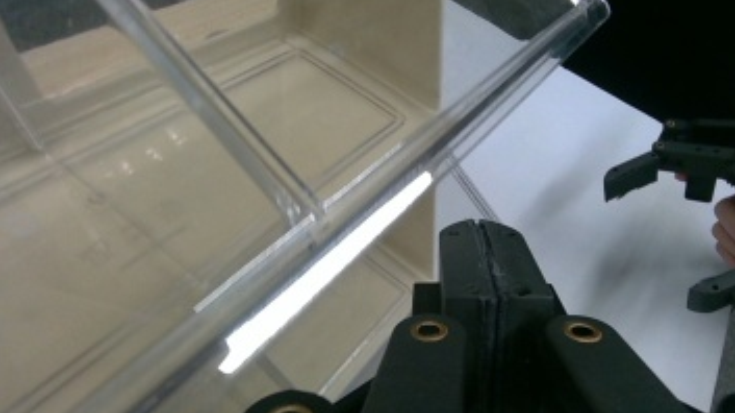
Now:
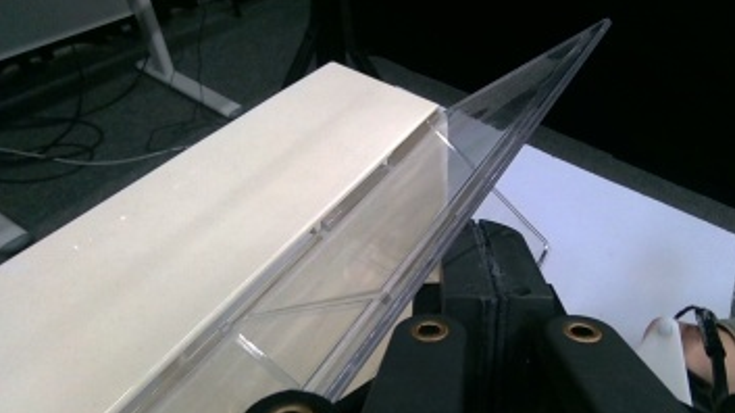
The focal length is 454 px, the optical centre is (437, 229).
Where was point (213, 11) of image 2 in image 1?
out of view
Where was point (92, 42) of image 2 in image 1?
out of view
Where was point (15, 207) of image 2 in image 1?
out of view
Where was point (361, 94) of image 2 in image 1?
out of view
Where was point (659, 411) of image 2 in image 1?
on the gripper
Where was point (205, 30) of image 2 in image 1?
out of view
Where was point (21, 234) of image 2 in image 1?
out of view
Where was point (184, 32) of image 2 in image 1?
out of view
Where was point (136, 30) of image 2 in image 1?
out of view
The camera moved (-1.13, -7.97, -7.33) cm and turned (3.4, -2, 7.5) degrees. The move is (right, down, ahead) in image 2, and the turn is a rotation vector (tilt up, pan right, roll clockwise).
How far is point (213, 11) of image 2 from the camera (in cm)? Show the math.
Match in image 1: out of view, so can't triangulate
Estimated depth ~ 216.2 cm
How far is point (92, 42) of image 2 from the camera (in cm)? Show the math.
Match in image 1: out of view, so can't triangulate
Estimated depth ~ 183.6 cm
